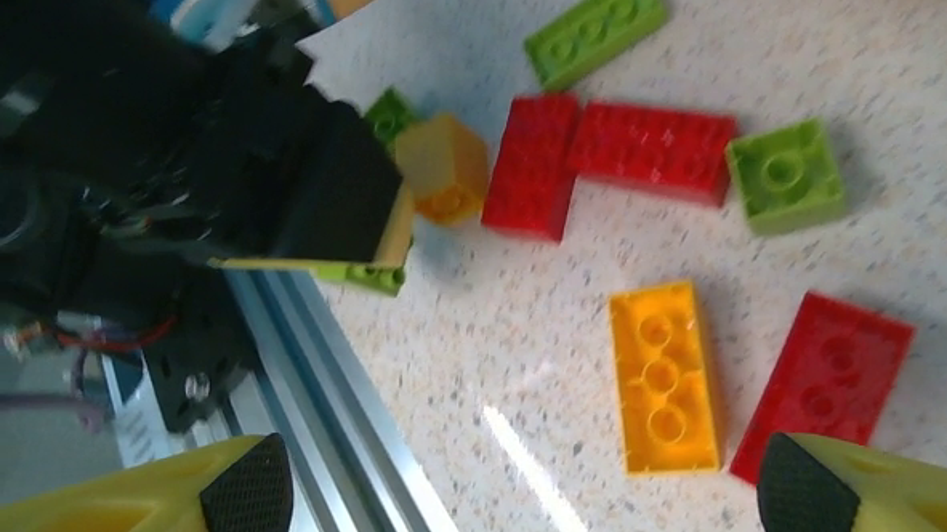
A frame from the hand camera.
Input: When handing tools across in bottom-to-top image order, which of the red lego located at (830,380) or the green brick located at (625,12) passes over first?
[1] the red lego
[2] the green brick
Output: [1] the red lego
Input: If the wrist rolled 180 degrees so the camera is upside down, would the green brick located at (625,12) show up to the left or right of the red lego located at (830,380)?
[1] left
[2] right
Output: [2] right
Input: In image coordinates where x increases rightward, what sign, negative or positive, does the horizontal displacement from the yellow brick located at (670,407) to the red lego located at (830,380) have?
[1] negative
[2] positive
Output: [2] positive
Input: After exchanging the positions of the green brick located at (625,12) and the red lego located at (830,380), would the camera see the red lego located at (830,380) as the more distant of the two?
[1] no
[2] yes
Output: [2] yes
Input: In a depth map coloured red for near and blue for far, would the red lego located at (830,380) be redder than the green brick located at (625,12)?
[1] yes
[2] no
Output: [1] yes
